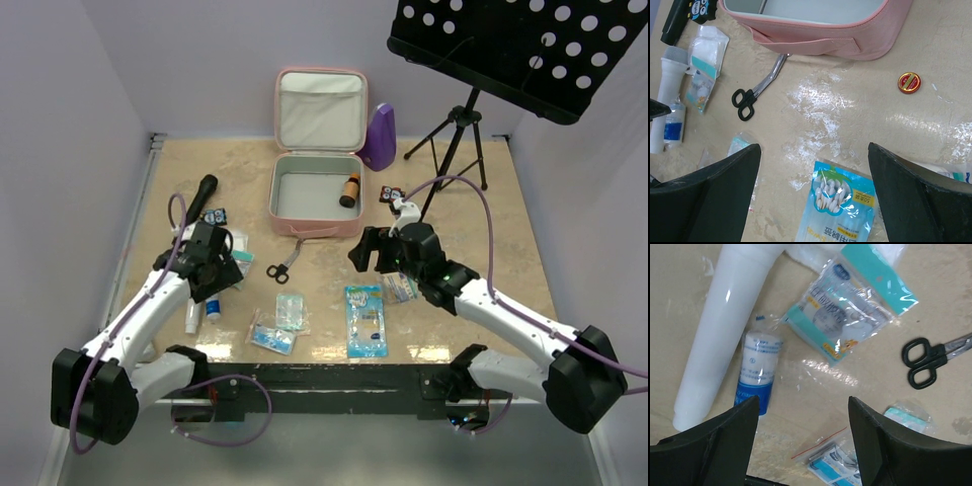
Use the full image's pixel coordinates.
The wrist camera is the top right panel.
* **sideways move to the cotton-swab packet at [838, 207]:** 32 millimeters to the right
